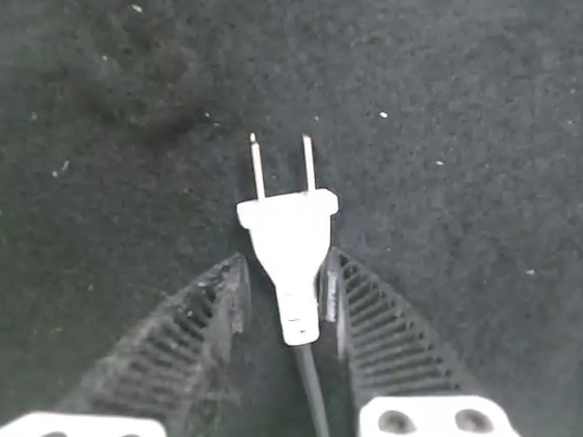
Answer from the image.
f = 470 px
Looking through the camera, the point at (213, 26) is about 0.115 metres away.
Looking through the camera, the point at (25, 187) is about 0.117 metres away.
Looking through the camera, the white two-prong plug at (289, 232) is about 0.114 metres away.
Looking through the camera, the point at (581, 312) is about 0.133 metres away.
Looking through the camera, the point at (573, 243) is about 0.130 metres away.
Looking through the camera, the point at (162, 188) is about 0.120 metres away.
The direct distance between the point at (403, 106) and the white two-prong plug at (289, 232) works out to 0.044 metres.
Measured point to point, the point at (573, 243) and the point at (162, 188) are 0.112 metres apart.
